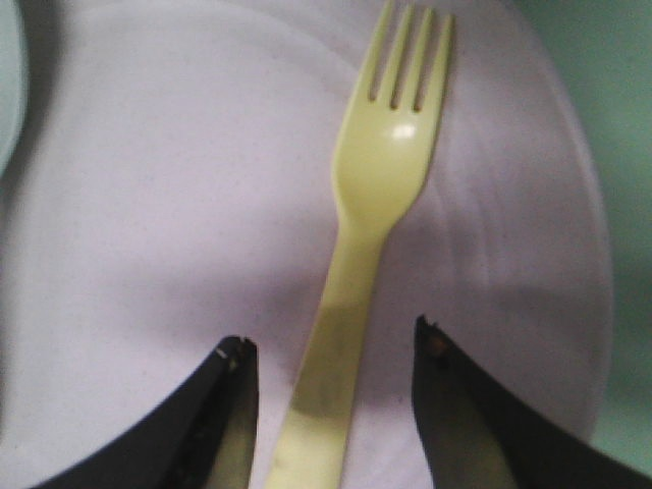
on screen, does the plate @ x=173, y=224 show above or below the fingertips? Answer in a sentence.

The plate @ x=173, y=224 appears above the fingertips in the photo.

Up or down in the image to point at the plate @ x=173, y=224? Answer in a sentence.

It's up.

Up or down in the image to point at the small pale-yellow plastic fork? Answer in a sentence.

It's up.

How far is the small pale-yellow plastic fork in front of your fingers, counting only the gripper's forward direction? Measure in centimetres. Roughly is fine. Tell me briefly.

Approx. 3 centimetres.

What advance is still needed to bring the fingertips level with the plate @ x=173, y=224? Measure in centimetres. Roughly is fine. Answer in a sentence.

That'd be 4 centimetres.

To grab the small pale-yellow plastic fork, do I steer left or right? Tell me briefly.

Looks like right.

